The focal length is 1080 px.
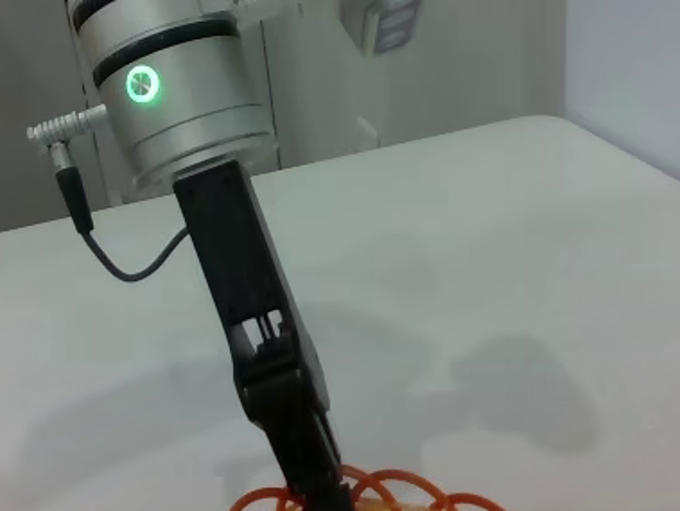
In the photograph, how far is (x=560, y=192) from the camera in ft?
2.447

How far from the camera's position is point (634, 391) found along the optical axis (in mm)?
544

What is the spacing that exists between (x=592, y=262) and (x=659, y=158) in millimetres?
159

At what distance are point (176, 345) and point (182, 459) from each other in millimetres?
102

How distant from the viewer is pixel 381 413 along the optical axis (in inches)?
21.15

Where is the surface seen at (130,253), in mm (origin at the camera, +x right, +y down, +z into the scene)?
(-137, -1, 701)

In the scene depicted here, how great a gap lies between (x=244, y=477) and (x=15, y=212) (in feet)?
4.708

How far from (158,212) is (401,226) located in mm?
172

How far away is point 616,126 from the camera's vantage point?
32.25 inches

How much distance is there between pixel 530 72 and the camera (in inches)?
44.79

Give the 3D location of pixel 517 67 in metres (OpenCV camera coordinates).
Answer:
(0.188, -0.200, 1.159)

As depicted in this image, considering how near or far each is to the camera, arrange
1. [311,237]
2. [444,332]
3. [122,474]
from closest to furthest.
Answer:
[122,474] → [444,332] → [311,237]

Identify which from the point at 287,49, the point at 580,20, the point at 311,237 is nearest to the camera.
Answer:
the point at 311,237

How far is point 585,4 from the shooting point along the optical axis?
814 millimetres

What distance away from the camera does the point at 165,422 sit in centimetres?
54.0

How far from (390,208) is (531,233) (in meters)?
0.099

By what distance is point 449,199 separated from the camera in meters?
0.745

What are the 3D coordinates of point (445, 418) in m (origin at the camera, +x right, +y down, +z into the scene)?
(0.051, 0.079, 0.530)

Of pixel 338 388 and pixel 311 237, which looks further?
pixel 311 237

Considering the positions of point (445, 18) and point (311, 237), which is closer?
point (311, 237)

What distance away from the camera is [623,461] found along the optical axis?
49.8 centimetres

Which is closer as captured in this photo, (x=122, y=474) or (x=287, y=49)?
(x=122, y=474)

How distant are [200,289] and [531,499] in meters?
0.257
